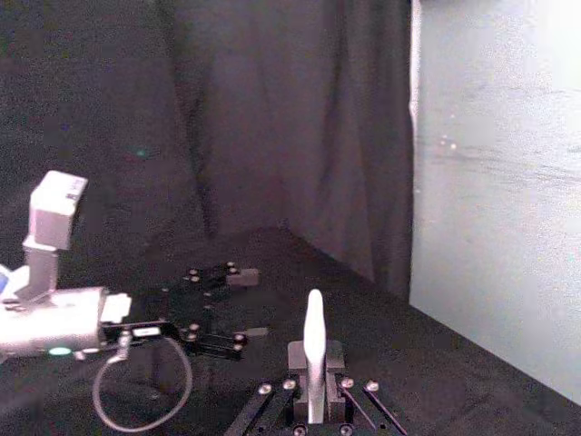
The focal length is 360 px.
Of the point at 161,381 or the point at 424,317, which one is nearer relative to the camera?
the point at 161,381

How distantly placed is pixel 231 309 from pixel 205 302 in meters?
0.205

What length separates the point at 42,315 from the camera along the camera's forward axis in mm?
310

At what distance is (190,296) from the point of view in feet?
1.190

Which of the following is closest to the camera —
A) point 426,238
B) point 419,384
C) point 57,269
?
point 57,269

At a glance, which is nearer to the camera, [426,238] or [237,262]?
[237,262]

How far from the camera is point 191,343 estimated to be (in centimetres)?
32.7

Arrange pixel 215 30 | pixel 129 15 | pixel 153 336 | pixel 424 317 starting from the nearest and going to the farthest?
pixel 153 336, pixel 424 317, pixel 129 15, pixel 215 30

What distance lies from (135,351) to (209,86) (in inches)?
20.26

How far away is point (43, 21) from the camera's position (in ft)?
1.962

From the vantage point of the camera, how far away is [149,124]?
705mm

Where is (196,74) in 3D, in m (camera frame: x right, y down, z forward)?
(-0.186, -0.288, 0.708)

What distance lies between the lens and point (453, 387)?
38.0 centimetres

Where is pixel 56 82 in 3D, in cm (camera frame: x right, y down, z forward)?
(-41.6, -24.4, 63.1)

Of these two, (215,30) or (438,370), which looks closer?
(438,370)

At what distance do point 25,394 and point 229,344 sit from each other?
0.908ft

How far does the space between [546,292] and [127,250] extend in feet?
2.740

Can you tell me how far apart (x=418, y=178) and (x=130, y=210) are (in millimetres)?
656

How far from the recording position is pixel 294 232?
35.73 inches

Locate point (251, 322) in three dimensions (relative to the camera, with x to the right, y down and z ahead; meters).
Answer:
(-0.055, 0.150, 0.520)

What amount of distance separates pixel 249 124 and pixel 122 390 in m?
0.561

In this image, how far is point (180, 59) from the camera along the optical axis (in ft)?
2.257

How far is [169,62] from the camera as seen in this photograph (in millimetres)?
682
